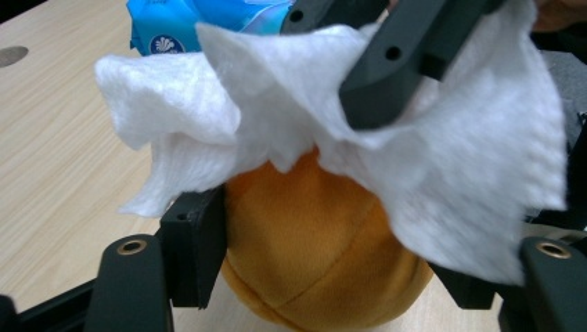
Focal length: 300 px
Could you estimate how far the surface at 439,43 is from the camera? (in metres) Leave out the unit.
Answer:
0.060
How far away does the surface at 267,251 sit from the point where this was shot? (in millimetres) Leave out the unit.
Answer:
82
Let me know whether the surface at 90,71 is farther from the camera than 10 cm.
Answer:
Yes.
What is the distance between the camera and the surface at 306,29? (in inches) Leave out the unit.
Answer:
2.6
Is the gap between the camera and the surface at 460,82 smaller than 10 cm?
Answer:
Yes.
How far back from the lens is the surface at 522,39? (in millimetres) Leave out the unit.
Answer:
62
